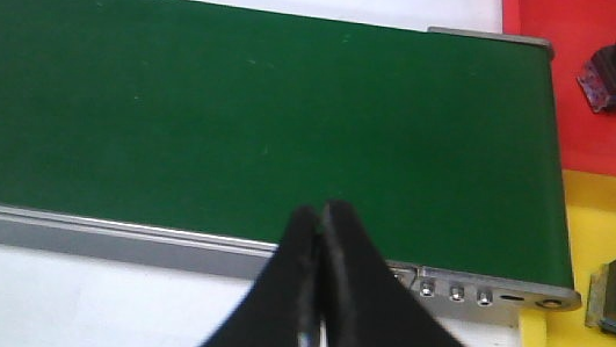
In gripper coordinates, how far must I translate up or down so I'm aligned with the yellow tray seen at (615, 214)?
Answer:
down by 0.125 m
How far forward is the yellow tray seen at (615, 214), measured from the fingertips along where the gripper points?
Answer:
0.208 m
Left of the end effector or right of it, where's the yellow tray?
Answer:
right
